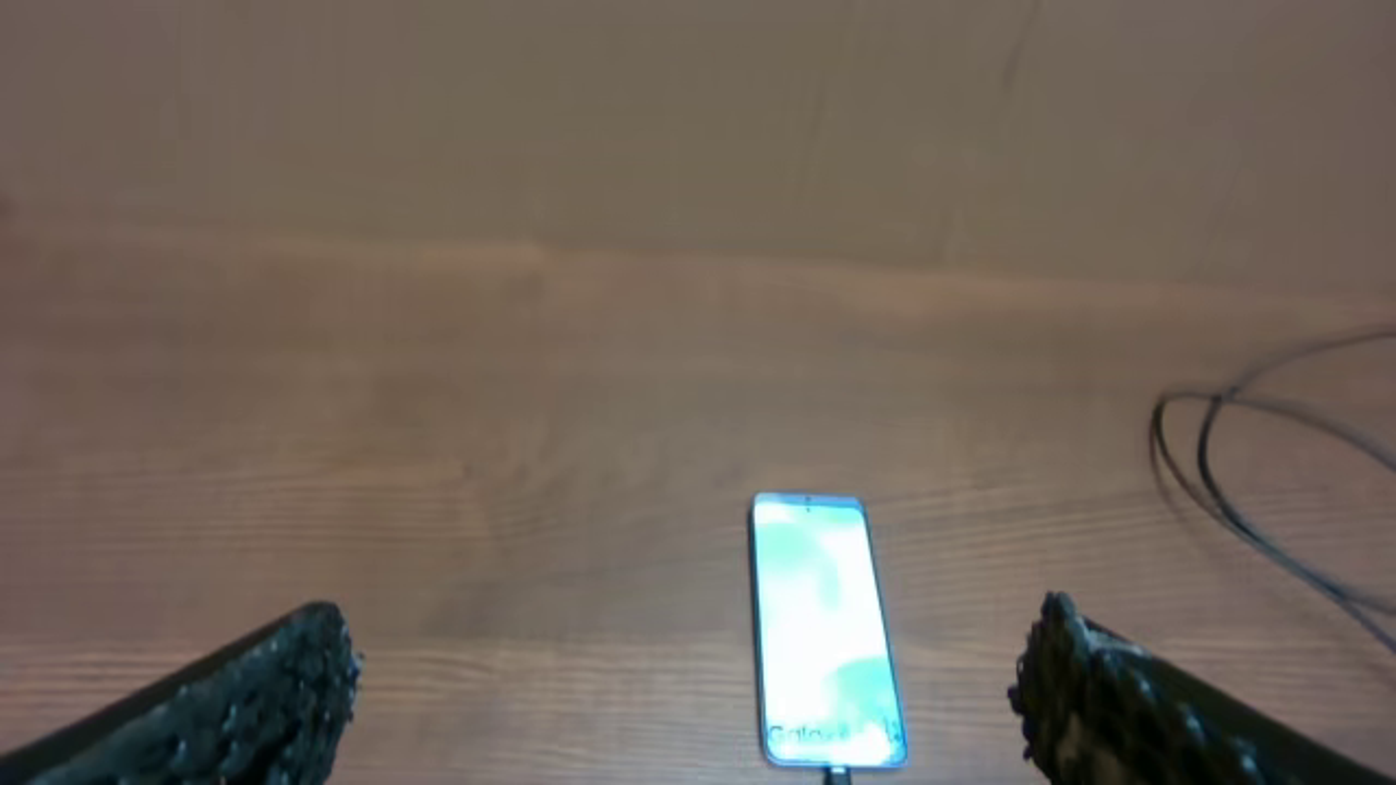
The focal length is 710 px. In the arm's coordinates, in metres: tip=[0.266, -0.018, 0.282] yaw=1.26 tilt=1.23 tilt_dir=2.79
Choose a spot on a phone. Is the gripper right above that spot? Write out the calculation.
Phone: pixel (825, 677)
Going straight down, the gripper lands: below the image
Gap right in the image: about 0.104 m
Gap up in the image: about 0.118 m
Image right, in the arm's axes = (cos(yaw), sin(yaw)) = (cos(1.26), sin(1.26)) = (0.306, 0.952)
Image up, in the arm's axes = (-sin(yaw), cos(yaw)) = (-0.952, 0.306)
Move = gap right * image right + gap up * image up = 0.104 * (0.306, 0.952) + 0.118 * (-0.952, 0.306) = (-0.081, 0.135) m
New position = tip + move = (0.266, -0.018) + (-0.081, 0.135) = (0.185, 0.117) m
Distance to move = sqrt((-0.081)^2 + 0.135^2) = 0.157 m
Lined up (within 0.02 m)? 0.157 >= 0.02, so no
